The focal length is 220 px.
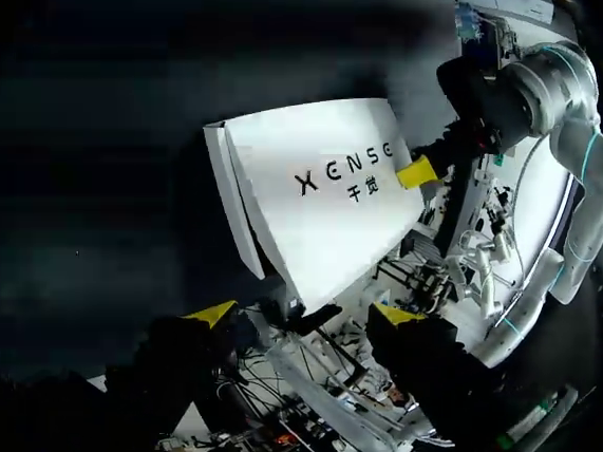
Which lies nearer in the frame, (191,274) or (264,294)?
(191,274)

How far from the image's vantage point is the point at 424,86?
12.83 inches

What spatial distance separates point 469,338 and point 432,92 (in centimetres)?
606.5

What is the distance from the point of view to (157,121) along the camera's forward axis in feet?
0.417

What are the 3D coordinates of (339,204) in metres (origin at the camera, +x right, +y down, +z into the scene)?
(0.029, -0.016, 0.167)

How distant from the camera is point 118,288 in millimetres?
149

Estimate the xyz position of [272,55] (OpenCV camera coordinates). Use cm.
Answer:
(-2.6, -15.2, 15.6)

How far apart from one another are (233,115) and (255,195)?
8.3 centimetres

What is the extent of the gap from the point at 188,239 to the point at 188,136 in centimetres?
9.0

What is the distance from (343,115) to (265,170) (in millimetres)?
90

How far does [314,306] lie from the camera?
160 millimetres

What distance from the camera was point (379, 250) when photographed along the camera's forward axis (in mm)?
193

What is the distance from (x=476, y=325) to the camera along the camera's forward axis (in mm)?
3837

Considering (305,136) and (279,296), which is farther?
(279,296)

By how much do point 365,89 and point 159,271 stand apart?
31.4 centimetres

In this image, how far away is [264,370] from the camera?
1.303m

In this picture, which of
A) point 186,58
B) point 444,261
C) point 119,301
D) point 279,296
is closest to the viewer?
point 186,58

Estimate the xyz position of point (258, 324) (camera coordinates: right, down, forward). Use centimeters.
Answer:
(-23.7, 53.8, 111.7)

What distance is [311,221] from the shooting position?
0.155 metres

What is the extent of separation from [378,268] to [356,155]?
2.480m

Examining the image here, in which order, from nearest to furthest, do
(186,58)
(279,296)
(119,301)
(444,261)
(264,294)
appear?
(186,58)
(119,301)
(264,294)
(279,296)
(444,261)

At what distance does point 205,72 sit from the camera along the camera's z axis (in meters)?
0.131

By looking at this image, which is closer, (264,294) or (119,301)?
(119,301)
